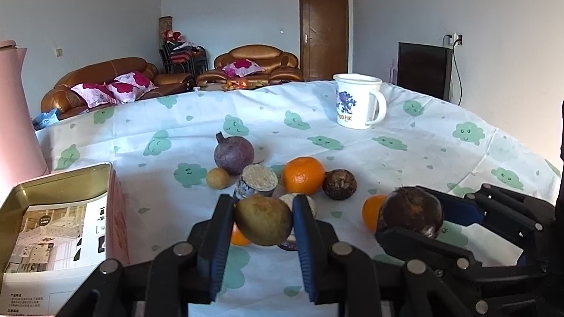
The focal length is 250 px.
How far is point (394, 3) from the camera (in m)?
2.26
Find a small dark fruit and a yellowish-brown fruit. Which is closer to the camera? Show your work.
Small dark fruit: pixel (338, 184), depth: about 25.6 cm
Yellowish-brown fruit: pixel (264, 219), depth: about 10.9 cm
Depths: 10.9 < 25.6
Answer: yellowish-brown fruit
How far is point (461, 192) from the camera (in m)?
0.24
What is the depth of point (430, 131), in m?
0.41
